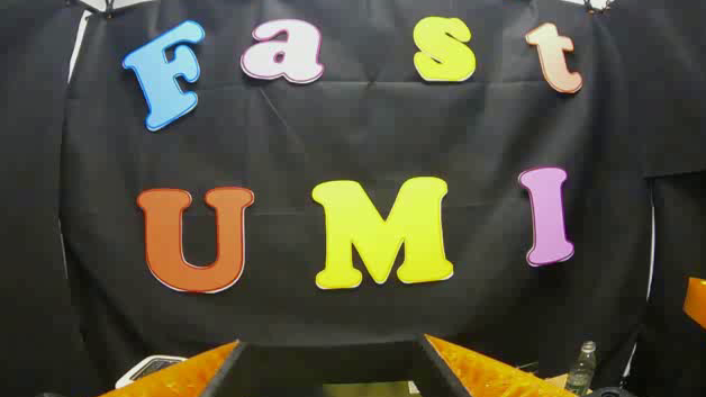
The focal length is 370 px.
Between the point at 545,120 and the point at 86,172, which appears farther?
the point at 545,120

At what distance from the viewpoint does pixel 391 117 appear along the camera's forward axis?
836mm

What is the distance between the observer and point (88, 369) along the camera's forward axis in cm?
64.4

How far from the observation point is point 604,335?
0.77 m

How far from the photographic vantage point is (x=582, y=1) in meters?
0.91

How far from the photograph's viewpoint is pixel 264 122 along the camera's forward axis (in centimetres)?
81.1

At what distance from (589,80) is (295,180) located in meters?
0.89

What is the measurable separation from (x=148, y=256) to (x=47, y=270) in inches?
10.86

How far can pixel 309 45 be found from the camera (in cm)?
83.5

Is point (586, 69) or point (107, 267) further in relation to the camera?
point (586, 69)

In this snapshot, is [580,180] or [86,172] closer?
[86,172]

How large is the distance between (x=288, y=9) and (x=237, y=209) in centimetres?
62.2

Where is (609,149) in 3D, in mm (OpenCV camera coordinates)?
(715, -147, 801)

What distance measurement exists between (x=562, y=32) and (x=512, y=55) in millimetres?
236

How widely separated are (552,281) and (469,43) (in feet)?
2.48

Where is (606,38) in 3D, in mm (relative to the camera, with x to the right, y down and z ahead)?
(805, -554, 806)

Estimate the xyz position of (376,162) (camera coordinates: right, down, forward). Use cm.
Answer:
(5.4, -9.4, 82.5)

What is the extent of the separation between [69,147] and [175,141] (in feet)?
1.04

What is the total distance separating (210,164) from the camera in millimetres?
792

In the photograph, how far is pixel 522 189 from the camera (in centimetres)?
82.8

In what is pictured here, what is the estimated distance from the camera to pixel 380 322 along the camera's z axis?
770mm
